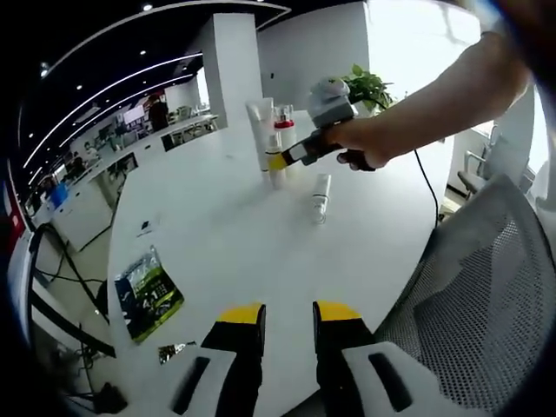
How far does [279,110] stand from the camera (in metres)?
0.333

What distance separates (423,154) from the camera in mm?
522

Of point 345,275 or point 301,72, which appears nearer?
point 345,275

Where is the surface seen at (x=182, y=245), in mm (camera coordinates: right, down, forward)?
(-179, 45, 276)

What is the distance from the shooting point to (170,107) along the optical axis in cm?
379.8

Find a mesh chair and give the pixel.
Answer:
[469,296]

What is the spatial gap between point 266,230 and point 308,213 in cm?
7.9

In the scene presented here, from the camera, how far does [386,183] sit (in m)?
0.369

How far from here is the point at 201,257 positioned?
254 millimetres

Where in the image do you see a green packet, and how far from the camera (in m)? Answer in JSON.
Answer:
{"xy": [148, 291], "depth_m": 0.202}

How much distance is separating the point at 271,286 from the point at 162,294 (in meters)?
0.158

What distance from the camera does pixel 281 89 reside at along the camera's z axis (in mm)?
2771

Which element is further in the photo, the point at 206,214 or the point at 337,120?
the point at 206,214

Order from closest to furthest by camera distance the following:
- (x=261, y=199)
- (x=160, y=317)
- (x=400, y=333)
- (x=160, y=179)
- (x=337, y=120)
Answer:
1. (x=400, y=333)
2. (x=160, y=317)
3. (x=337, y=120)
4. (x=261, y=199)
5. (x=160, y=179)

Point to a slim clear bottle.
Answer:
(321,194)

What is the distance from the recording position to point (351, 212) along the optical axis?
0.305 m

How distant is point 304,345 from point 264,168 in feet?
1.076

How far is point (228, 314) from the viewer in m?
0.091

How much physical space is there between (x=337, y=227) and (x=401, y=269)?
12.0 cm

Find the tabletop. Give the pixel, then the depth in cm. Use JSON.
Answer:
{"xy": [217, 226], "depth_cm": 30.6}

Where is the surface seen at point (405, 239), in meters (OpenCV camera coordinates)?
(0.186, 0.031, 0.244)
